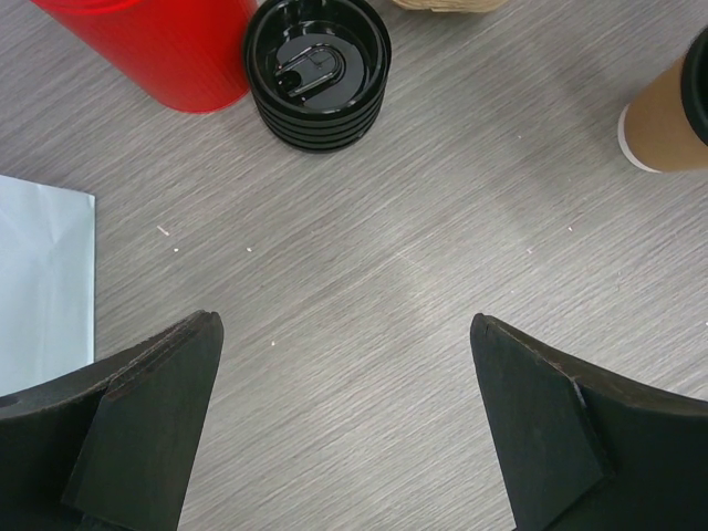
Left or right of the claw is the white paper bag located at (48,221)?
left
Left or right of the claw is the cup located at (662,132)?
right
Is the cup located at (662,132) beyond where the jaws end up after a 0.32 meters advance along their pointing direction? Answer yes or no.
no
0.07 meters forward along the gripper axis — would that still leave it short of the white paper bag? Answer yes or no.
yes
